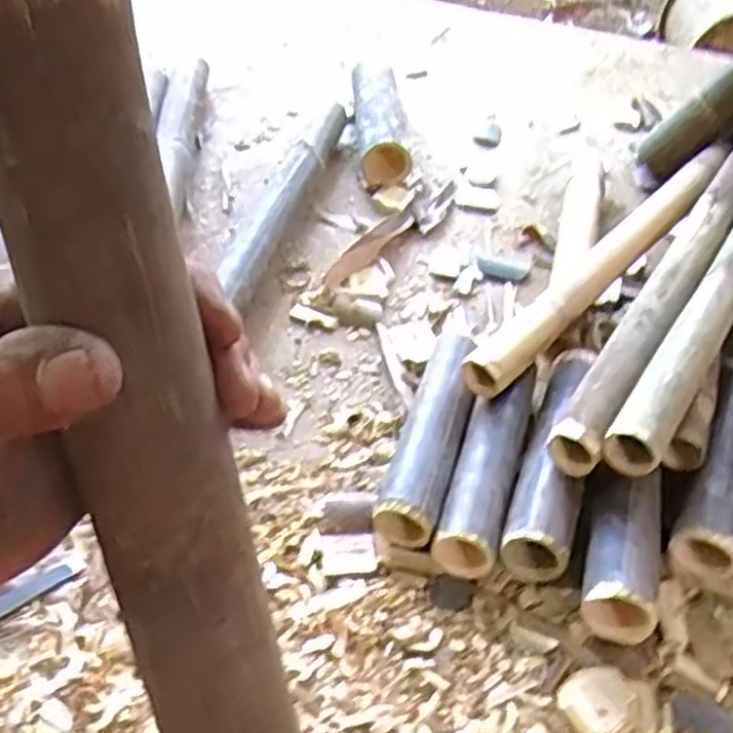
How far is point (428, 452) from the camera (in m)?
0.747
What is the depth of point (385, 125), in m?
1.142
